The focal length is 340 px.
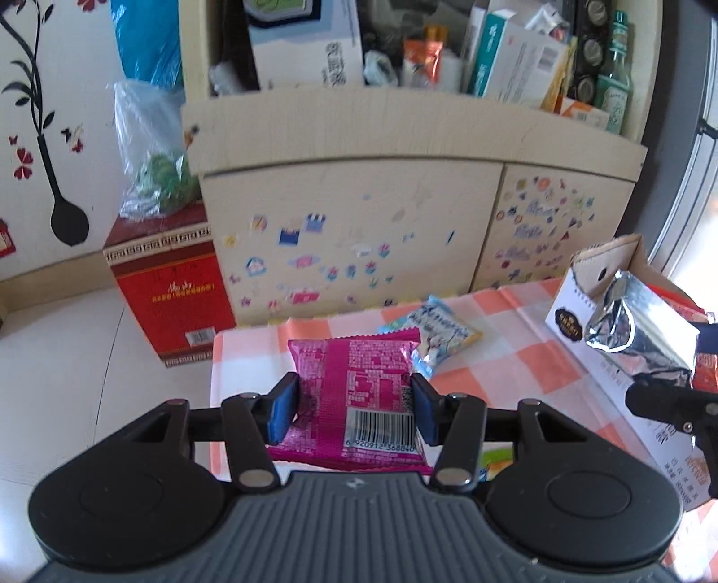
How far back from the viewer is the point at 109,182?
0.583 meters

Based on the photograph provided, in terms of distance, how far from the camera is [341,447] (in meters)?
0.115

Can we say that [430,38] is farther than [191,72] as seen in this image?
Yes

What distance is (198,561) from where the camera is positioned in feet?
0.119

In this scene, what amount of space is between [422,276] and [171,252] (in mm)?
356

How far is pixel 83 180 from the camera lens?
551 millimetres

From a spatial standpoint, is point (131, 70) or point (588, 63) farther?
point (131, 70)

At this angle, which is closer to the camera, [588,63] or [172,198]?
[588,63]

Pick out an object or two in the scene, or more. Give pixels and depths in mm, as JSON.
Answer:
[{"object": "checkered tablecloth", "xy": [507, 341], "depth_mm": 305}, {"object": "stickered cabinet", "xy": [359, 242], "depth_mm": 297}, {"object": "blue snack bag", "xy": [438, 328], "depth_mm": 296}, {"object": "pink snack packet", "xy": [359, 390], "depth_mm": 130}]

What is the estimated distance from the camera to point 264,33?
0.585ft

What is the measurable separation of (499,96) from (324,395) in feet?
0.923

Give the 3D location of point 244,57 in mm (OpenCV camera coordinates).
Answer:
(-89, -195, 205)

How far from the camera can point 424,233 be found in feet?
1.004

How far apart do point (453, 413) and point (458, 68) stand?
27.5 centimetres

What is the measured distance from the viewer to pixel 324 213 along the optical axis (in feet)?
0.880

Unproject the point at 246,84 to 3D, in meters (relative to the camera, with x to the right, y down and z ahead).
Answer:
(-0.086, -0.170, 0.213)

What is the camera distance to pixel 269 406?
0.332ft

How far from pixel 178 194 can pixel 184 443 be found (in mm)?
457
